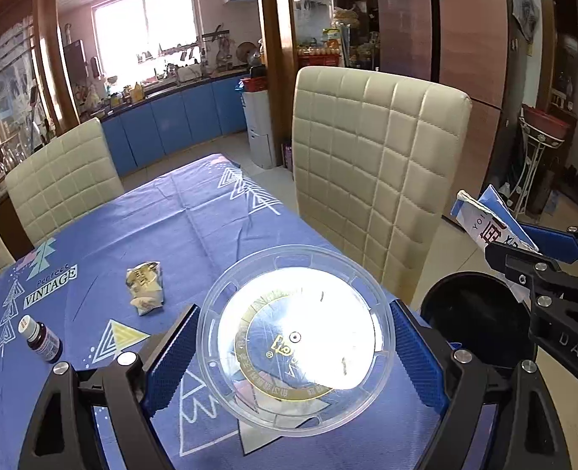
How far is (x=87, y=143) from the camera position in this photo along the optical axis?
1.751 ft

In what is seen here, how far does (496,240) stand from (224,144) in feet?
10.001

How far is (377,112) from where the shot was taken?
15.42 inches

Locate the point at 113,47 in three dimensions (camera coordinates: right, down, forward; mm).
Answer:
(-2093, -2204, 1948)

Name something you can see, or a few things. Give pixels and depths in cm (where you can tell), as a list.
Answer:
- cream padded chair (375,175): 44.6 cm
- white cap (27,325)
- blue tablecloth (193,217): 42.5 cm
- bin (477,319): 38.7 cm
- round clear plastic lid (295,344)
- crumpled wrapper (146,289): 27.3 cm

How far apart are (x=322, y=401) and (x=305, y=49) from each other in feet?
6.029

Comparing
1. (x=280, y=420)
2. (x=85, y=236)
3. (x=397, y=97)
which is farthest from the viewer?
(x=85, y=236)

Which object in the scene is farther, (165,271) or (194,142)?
(194,142)

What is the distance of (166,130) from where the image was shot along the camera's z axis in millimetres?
2591

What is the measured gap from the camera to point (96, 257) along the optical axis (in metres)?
0.376

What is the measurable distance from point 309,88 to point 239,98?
277.0 centimetres

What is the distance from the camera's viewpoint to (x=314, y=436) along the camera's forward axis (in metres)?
0.173

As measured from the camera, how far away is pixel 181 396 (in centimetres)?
20.6

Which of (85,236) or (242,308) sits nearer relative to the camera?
(242,308)

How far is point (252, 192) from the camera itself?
465mm

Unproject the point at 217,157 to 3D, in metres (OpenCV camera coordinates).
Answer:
(-0.180, -0.194, 0.616)

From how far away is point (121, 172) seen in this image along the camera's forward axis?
2538 mm

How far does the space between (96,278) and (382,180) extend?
1.699 feet
